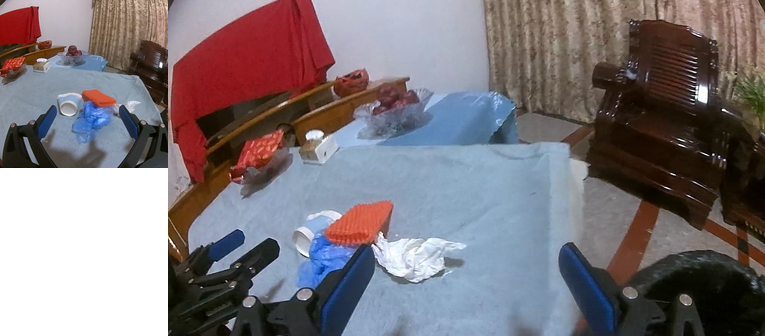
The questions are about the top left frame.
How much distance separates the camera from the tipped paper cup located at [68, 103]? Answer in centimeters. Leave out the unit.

21.4

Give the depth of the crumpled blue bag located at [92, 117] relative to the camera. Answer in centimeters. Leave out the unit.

18.3

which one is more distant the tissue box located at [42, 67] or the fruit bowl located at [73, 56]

fruit bowl

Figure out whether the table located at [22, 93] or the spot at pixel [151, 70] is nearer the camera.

table located at [22, 93]

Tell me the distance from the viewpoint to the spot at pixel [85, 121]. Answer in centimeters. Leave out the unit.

18.3

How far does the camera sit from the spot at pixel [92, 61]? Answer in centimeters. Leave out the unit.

75.5

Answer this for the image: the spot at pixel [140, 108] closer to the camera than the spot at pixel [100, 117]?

no

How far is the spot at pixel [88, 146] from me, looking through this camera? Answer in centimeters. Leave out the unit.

14.9

